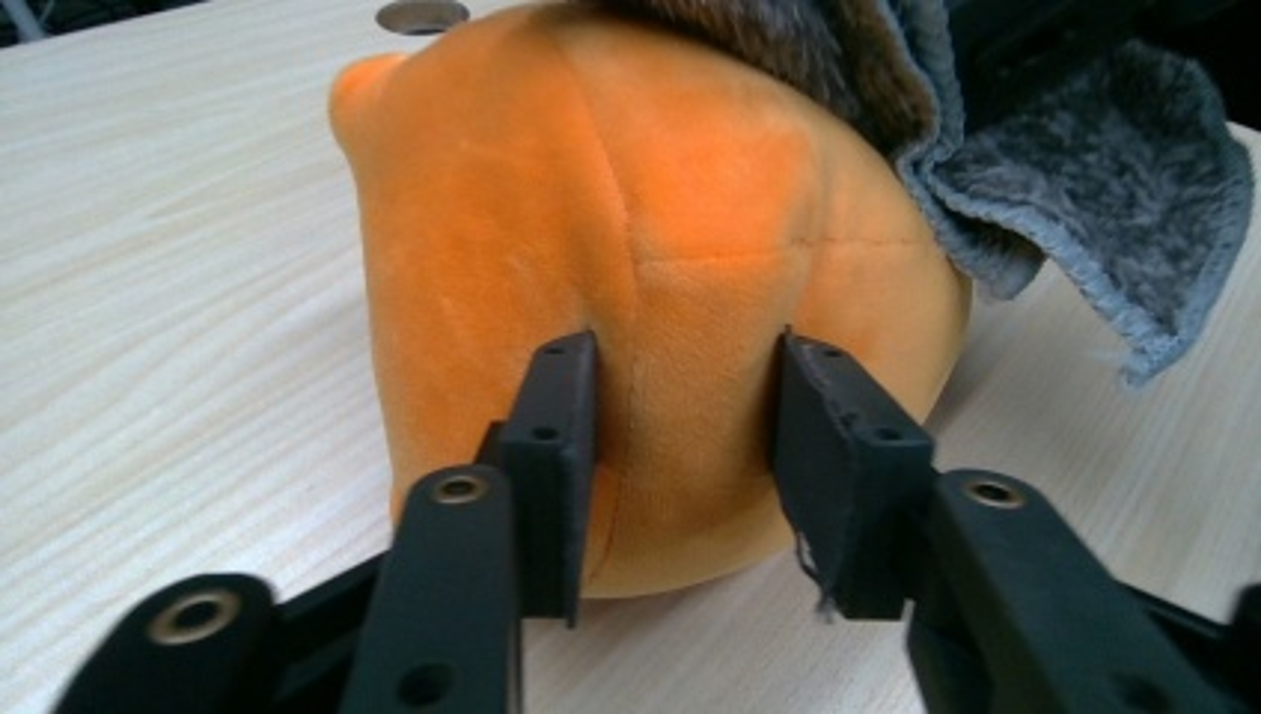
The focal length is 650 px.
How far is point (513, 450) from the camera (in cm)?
7.1
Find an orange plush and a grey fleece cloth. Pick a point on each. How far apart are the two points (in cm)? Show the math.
Orange plush: pixel (614, 191), depth ≈ 10.5 cm
Grey fleece cloth: pixel (1101, 182), depth ≈ 12.1 cm
Difference in the image plane ≈ 9.2 cm
Depth difference = 12.1 − 10.5 = 1.6 cm
Distance = √(difference in the image plane² + depth difference²) = √(9.2² + 1.6²) = 9.3 cm
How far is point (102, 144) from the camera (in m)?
0.260
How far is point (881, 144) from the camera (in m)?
0.127
